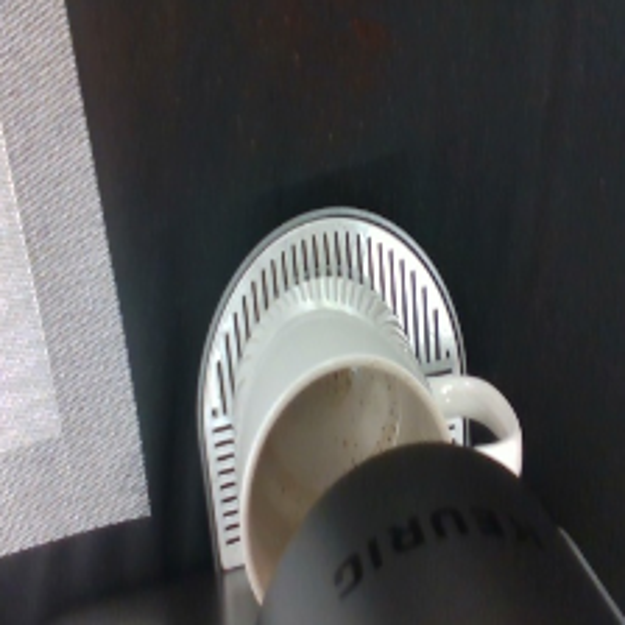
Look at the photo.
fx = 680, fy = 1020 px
**Question:** What's the range from the camera to the surface at <503, 146>, in inches?
**Answer:** about 15.3in

**Question:** How far is the surface at <336, 355> to the surface at <372, 40>, in inches?
**Answer:** about 5.5in

**Question:** Estimate the camera's range to the surface at <372, 40>. Report lengths in inches.
**Answer:** about 14.6in

**Question:** What is the distance between the camera and the surface at <330, 255>, in inches?
**Answer:** about 14.3in

